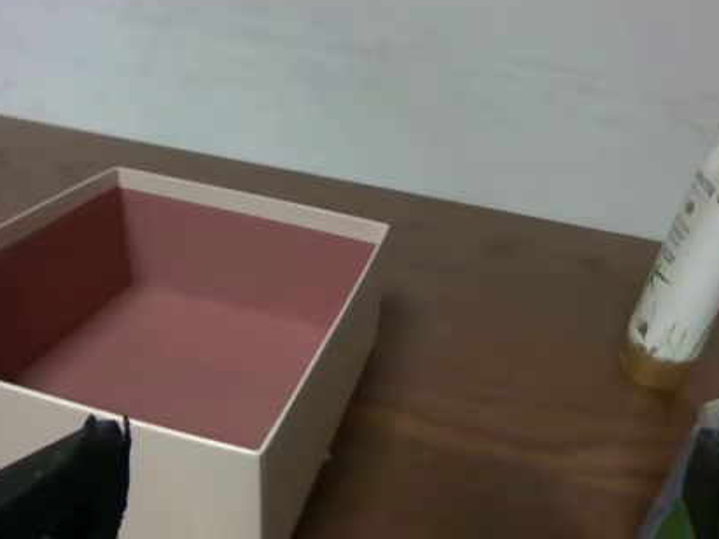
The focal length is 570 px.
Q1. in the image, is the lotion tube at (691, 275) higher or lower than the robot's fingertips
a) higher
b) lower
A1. a

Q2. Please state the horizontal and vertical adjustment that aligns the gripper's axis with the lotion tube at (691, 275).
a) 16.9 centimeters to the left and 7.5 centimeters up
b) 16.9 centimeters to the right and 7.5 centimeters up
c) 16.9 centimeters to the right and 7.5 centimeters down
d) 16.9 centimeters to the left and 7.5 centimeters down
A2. c

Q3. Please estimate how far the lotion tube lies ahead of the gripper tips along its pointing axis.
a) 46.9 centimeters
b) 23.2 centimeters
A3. b

